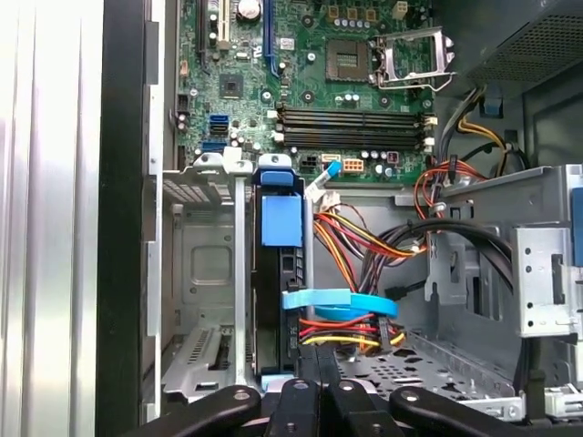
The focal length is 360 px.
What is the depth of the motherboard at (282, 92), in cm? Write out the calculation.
True span ≈ 24.6 cm
Edges: (178, 92), (433, 92)
Apparent span = 433 - 178 = 255 px
Depth = focal length × true span / apparent span = 360 × 24.6 / 255 = 34.7 cm
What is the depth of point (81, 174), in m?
0.330
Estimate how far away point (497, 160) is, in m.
0.375
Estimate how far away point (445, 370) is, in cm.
26.0
